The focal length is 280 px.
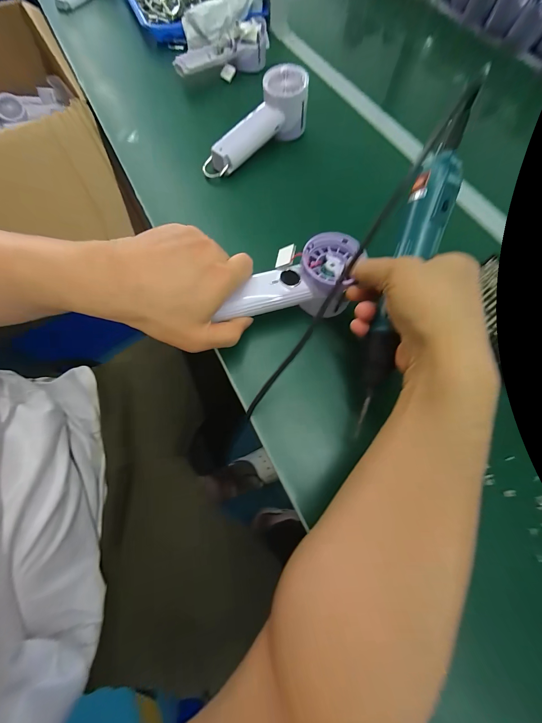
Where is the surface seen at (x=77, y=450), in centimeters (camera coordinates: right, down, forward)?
(-23.7, 10.9, 33.6)

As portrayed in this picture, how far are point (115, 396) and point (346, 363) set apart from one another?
0.39 meters

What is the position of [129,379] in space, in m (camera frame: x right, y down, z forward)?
(-0.241, 0.030, 0.470)

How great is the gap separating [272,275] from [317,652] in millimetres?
281

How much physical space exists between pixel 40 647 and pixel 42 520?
9.4cm

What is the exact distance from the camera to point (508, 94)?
2.039 feet

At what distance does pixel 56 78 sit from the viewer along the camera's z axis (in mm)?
690

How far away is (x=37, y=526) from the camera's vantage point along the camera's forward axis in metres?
0.24

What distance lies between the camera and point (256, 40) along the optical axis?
47.8 cm

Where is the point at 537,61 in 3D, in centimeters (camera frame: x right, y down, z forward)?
(55.6, -62.5, 57.4)

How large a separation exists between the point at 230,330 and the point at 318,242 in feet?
0.42

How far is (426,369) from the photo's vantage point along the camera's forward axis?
179mm

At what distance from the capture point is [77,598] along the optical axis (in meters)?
0.26

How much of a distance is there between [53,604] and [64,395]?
0.792ft

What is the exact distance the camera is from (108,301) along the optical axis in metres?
0.21

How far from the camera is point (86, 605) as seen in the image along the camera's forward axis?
0.855ft

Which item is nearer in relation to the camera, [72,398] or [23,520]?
[23,520]

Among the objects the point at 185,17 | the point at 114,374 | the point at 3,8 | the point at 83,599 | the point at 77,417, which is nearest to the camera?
the point at 83,599

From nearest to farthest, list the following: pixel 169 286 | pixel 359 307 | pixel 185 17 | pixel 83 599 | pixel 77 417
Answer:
pixel 169 286 → pixel 359 307 → pixel 83 599 → pixel 77 417 → pixel 185 17

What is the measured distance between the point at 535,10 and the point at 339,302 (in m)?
0.84

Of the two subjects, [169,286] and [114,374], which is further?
[114,374]

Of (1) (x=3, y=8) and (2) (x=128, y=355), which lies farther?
(1) (x=3, y=8)

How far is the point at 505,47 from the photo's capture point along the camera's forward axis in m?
0.61
